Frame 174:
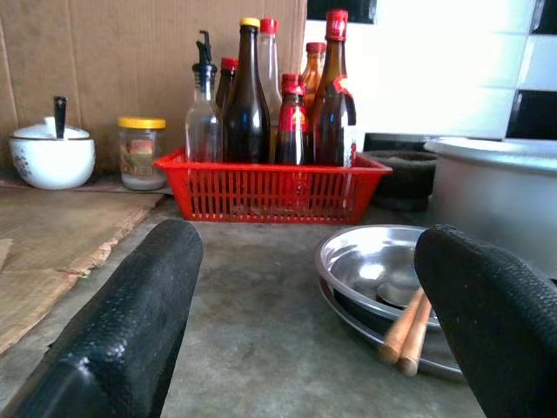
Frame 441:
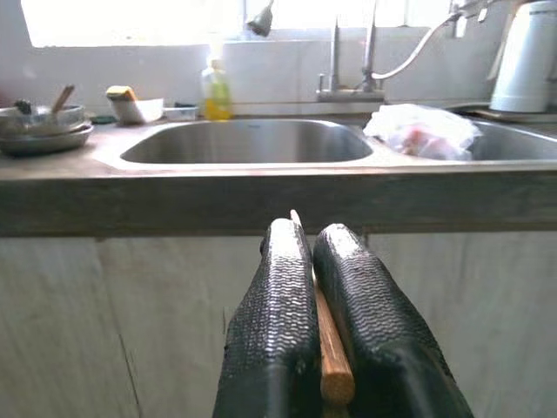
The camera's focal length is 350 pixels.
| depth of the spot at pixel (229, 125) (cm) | 90.7 |
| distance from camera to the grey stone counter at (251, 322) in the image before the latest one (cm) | 25.8 |
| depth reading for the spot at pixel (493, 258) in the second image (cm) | 51.3 |
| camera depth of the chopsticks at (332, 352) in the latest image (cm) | 6.3 |
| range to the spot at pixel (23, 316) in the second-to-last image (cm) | 23.8 |
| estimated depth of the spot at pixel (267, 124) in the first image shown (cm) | 48.4 |
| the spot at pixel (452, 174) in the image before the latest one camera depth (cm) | 38.4 |
